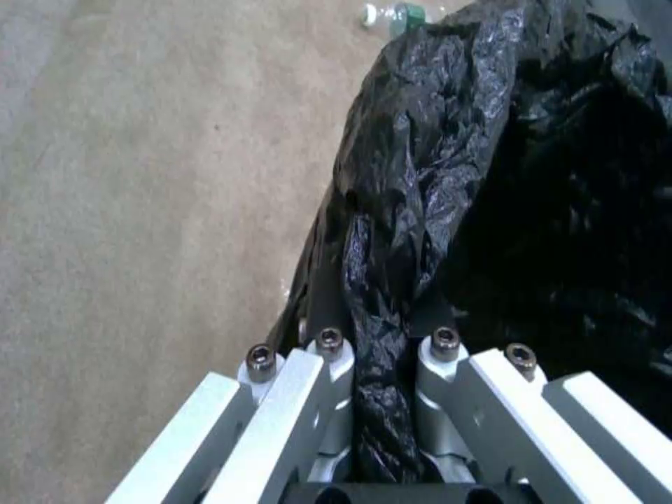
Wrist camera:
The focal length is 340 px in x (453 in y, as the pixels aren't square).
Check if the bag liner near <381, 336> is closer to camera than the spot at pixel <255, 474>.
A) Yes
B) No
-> B
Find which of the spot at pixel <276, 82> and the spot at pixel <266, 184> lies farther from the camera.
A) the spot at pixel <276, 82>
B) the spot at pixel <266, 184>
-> A
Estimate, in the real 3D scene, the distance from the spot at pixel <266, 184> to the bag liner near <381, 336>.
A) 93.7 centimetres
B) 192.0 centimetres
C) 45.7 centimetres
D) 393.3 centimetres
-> C
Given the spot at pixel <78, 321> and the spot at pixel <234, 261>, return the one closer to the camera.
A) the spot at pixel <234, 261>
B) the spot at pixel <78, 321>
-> B
